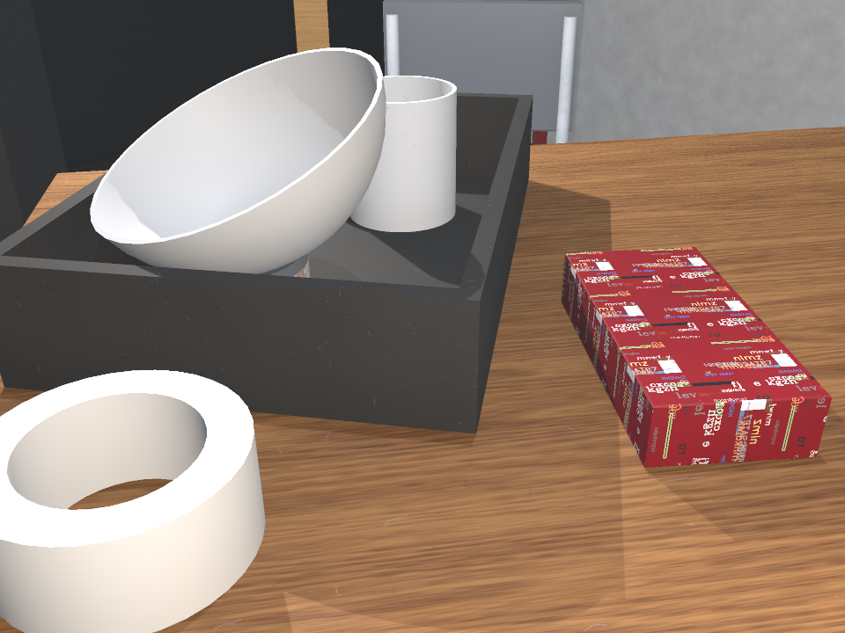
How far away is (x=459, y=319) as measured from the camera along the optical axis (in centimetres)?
39.6

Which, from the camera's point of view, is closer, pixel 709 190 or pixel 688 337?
pixel 688 337

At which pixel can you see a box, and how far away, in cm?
[689, 360], 41.8 cm

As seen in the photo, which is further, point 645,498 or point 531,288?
point 531,288

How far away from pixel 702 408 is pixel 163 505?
236 mm

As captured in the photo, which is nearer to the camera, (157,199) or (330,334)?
(330,334)

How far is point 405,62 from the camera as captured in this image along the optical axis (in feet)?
6.170

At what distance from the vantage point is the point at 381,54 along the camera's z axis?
4.240m

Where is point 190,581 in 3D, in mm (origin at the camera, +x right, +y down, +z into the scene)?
(-87, 99, 319)

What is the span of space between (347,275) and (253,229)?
163 mm

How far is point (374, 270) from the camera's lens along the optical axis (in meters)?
0.587

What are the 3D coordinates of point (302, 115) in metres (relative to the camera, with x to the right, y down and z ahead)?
(-0.078, -0.131, 0.554)

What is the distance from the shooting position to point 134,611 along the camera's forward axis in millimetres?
311

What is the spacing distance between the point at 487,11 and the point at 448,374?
155.5 cm

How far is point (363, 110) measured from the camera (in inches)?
20.33

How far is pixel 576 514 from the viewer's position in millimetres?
373

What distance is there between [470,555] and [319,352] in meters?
0.126

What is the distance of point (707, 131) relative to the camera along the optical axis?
3016 millimetres
